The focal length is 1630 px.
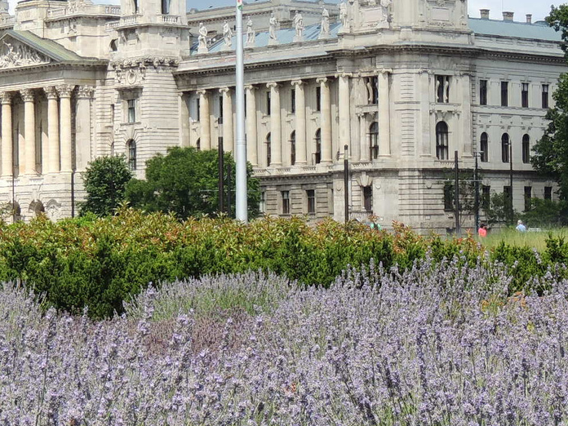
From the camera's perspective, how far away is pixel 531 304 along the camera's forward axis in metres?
16.6

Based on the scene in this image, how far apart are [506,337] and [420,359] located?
2.07m

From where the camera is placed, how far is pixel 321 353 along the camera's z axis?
46.4 feet

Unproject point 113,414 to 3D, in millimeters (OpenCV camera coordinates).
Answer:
(-798, 943, 7597)

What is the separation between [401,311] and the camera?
15003 millimetres

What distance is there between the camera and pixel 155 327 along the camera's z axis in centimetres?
1822

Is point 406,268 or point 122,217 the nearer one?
point 406,268

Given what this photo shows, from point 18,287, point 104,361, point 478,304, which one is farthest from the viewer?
point 18,287

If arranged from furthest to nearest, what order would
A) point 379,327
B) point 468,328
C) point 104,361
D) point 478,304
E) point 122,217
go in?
point 122,217, point 478,304, point 379,327, point 468,328, point 104,361

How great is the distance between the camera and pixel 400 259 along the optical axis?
79.6 ft

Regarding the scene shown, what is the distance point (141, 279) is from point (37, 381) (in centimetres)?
1345

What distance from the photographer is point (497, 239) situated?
1344 inches

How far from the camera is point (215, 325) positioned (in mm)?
17937

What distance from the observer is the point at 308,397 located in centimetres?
859

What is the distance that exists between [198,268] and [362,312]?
8461 millimetres

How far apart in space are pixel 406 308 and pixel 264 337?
1343mm

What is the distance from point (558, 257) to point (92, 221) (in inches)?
465

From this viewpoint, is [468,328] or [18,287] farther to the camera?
[18,287]

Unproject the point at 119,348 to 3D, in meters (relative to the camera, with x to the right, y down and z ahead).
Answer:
(-1.04, 0.86, 10.31)

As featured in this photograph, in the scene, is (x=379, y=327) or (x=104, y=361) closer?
(x=104, y=361)

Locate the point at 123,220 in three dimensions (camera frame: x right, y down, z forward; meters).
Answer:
(-3.08, 0.15, 31.36)

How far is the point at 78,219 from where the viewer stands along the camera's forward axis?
1358 inches

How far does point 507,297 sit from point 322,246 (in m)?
4.73
